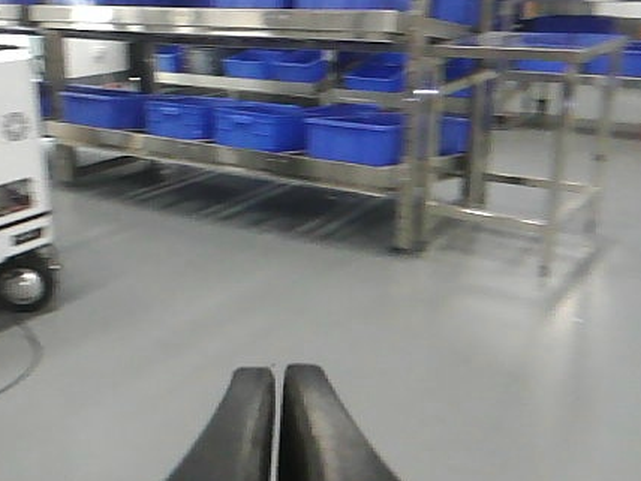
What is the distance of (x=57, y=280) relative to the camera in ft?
6.831

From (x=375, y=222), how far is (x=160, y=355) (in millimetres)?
1617

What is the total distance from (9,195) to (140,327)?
0.658 metres

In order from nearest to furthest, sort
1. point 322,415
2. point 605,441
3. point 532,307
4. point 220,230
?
point 322,415, point 605,441, point 532,307, point 220,230

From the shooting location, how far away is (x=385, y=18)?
2553 mm

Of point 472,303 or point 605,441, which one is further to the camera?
point 472,303

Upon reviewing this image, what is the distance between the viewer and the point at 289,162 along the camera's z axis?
2905 mm

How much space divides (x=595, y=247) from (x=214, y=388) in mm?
1869

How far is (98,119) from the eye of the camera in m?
3.446

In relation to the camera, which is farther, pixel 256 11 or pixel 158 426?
pixel 256 11

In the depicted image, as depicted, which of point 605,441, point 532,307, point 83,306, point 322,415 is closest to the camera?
point 322,415

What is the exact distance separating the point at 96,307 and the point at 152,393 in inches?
20.18

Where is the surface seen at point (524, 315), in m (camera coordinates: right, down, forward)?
(0.645, 0.238, 2.399)

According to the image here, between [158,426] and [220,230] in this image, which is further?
[220,230]

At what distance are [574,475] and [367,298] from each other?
99.2cm

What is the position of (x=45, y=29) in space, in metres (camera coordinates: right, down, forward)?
(-1.279, -0.985, 3.400)

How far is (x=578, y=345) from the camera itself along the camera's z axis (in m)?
2.205

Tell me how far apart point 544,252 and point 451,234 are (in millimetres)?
499

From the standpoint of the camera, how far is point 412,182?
2815 millimetres

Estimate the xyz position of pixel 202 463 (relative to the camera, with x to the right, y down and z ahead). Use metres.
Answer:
(-0.014, 0.026, 0.085)

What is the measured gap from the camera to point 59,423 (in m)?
1.508

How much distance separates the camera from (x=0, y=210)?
7.242ft

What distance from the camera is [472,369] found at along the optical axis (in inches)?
81.69
